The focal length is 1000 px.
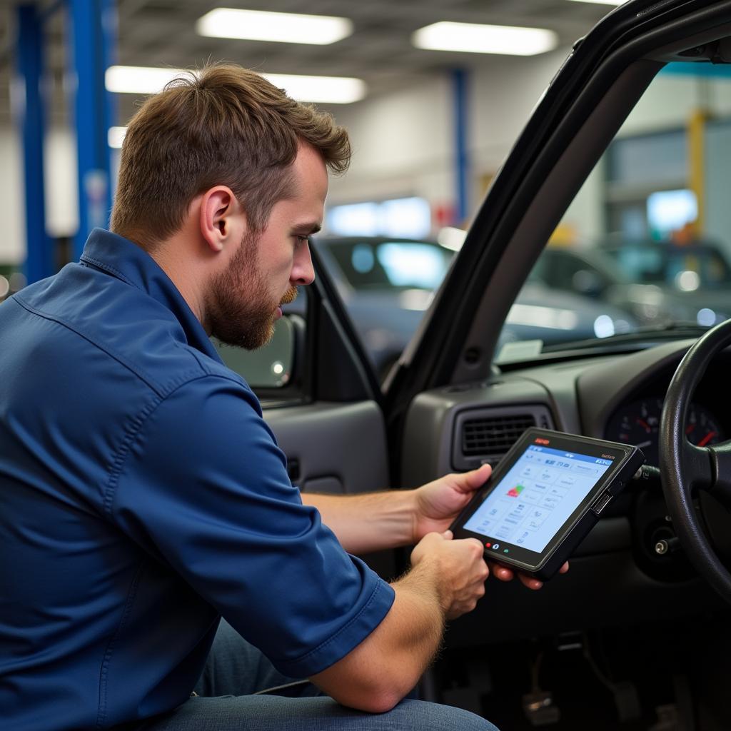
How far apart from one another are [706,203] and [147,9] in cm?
791

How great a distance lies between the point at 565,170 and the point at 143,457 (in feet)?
4.18

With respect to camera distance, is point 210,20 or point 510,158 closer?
point 510,158

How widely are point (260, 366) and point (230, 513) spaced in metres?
1.39

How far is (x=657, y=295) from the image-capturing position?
31.7ft

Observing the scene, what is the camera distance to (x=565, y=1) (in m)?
12.7

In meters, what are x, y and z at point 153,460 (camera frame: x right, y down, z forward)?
(-0.27, 0.12, 1.27)

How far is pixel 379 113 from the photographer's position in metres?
20.5

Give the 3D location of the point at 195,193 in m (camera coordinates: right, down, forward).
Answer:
(-0.25, -0.25, 1.48)

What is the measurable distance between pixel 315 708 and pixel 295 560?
0.29 meters

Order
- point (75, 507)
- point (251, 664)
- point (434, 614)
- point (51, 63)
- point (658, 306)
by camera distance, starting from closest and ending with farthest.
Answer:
point (75, 507) < point (434, 614) < point (251, 664) < point (658, 306) < point (51, 63)

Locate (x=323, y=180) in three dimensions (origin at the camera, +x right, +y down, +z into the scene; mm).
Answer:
(-68, -301, 1632)

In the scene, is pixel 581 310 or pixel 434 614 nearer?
pixel 434 614

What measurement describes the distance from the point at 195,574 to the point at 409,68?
17.2 metres

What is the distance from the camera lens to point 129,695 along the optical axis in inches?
53.0

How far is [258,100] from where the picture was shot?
1550 mm

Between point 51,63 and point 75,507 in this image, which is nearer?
point 75,507

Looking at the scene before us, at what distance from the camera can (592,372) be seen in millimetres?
2393

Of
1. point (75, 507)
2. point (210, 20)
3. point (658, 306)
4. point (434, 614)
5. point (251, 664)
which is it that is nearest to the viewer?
point (75, 507)

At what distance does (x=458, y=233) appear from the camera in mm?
9609

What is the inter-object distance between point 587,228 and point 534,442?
14.8 meters

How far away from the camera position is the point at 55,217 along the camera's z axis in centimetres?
2409

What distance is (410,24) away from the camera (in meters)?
14.0
